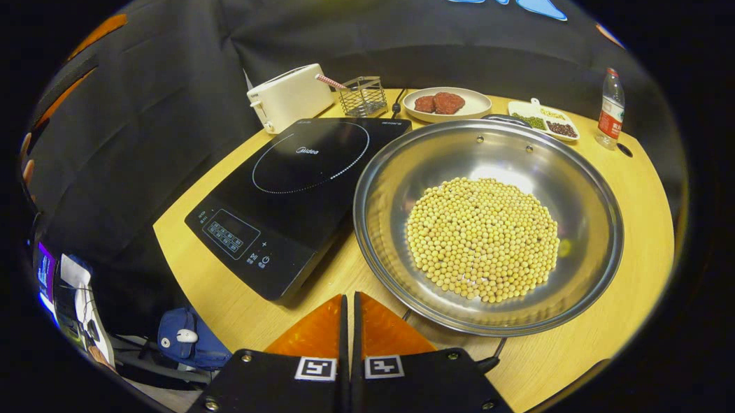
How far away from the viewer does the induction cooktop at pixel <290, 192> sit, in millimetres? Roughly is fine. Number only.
271
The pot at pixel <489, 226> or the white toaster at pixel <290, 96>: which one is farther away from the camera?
white toaster
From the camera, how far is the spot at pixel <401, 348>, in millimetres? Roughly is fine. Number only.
79
